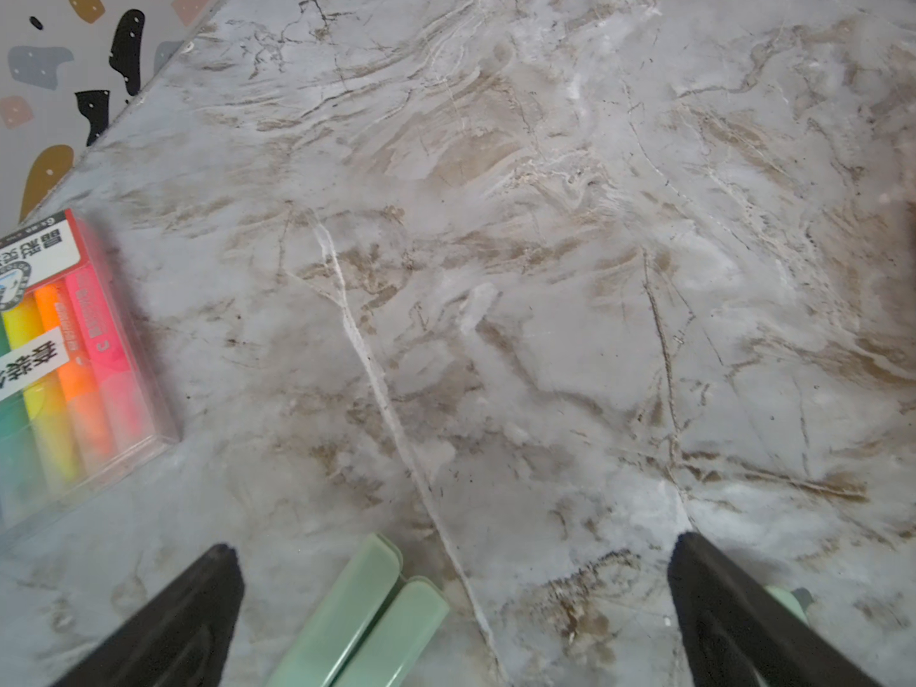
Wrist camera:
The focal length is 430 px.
the rainbow highlighter packet located at 23,394 lateral side relative to the gripper - left
the rainbow highlighter packet located at 23,394 forward offset from the gripper tips along the gripper's pointing direction - 90mm
